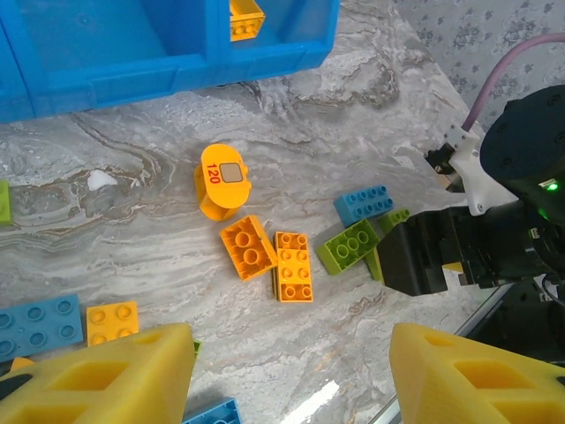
**After mirroring the image top-to-bottom, is the smooth blue plastic bin near 86,53 on the right or left side?**
Left

**I want a half-size crop that excludes the light blue brick near 369,202. Which half do I discard, right or left?**
Right

**Is it true that the part of the smooth blue plastic bin near 86,53 is anywhere but the right half of the image?**
Yes

